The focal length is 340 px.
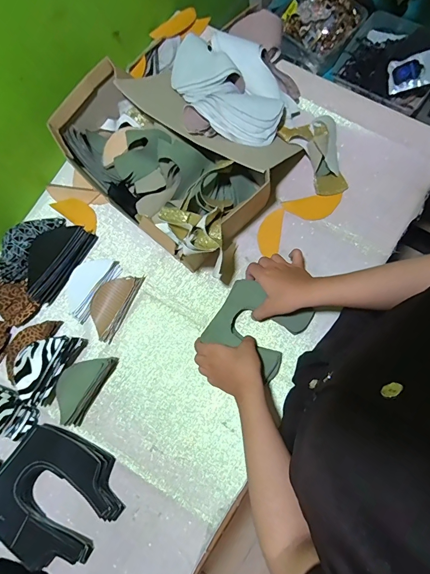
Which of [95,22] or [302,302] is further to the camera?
[95,22]

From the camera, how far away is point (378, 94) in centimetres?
72.3

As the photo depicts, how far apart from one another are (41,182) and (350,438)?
67.4 centimetres

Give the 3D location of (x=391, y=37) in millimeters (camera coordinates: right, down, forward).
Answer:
(380, -530, 777)

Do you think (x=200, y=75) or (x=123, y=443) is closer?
(x=123, y=443)

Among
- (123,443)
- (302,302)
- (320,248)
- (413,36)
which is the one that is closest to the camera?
(302,302)

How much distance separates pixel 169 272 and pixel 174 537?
424 mm

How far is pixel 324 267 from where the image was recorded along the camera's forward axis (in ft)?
1.96

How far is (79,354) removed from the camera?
592mm

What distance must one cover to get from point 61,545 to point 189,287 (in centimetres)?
44.6

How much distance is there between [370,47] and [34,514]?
109.5 cm

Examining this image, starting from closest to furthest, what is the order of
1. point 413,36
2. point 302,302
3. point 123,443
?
point 302,302 < point 123,443 < point 413,36

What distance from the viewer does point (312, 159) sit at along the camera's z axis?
620 millimetres

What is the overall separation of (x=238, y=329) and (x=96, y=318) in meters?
0.24

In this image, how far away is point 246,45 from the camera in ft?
2.05

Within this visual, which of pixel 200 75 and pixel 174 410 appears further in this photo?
pixel 200 75

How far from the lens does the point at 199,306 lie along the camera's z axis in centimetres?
59.8

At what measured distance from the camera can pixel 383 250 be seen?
582 millimetres

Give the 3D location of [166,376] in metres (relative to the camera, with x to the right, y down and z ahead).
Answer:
(-0.080, 0.151, 0.565)

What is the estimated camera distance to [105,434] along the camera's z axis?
1.821 ft

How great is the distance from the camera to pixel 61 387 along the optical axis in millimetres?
534

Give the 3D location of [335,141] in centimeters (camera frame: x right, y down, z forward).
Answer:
(21.6, -25.7, 63.5)

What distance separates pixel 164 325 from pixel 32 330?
0.23 metres
